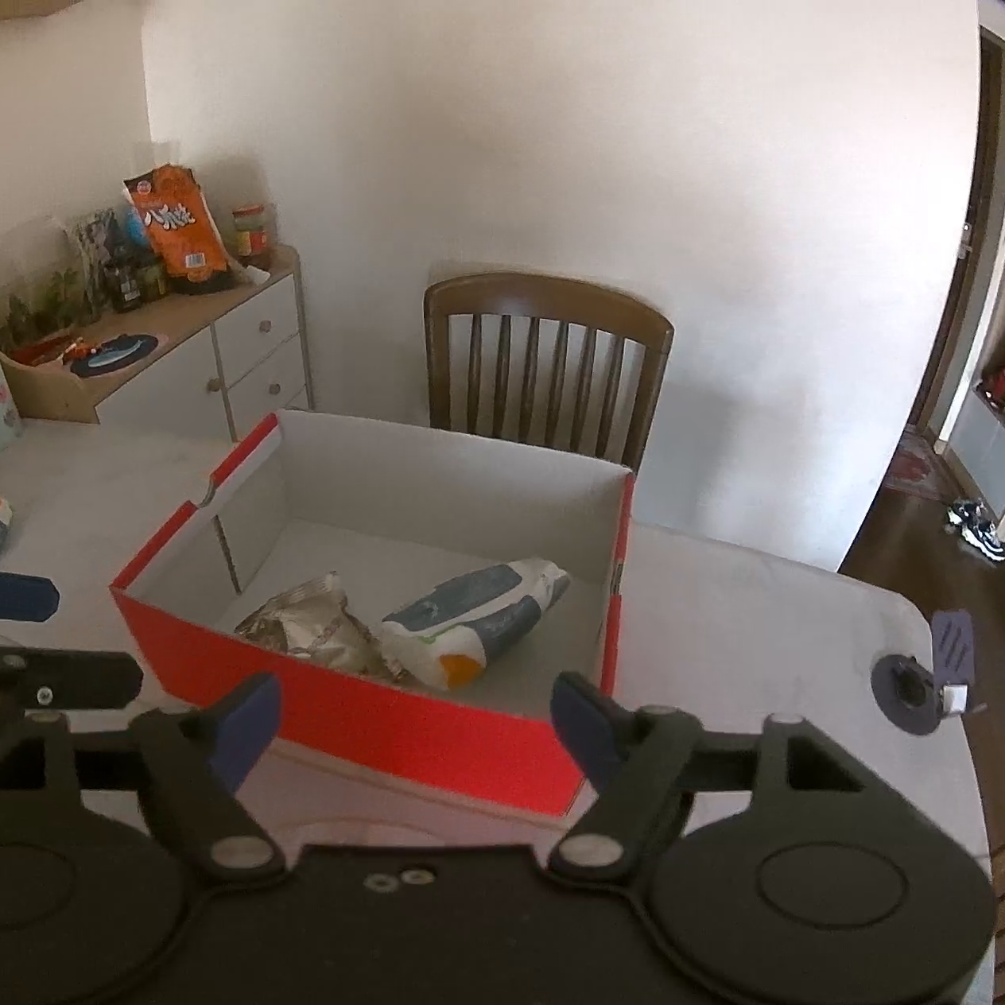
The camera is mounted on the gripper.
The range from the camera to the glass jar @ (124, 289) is 92.0 centimeters.
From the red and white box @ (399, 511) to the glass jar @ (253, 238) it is 84.0 centimeters.
